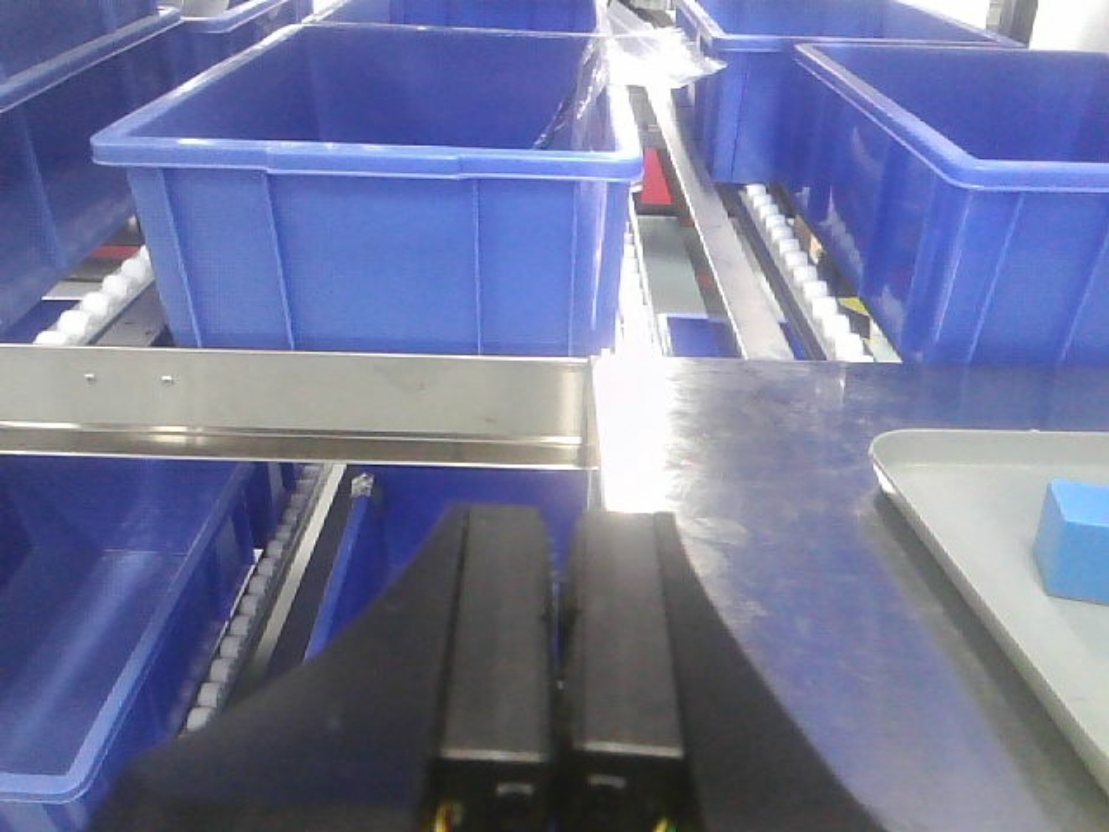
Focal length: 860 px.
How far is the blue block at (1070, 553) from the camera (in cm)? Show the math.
Physical size ≈ 4.8 cm
Opposite edges: (1070, 481), (1070, 598)
Size in the image = 598 - 481 = 117 px
Depth = focal length · physical size / size in the image = 860 · 4.8 / 117 = 35.3 cm
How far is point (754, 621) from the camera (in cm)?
35.6
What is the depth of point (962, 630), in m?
0.352
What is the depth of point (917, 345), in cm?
60.8
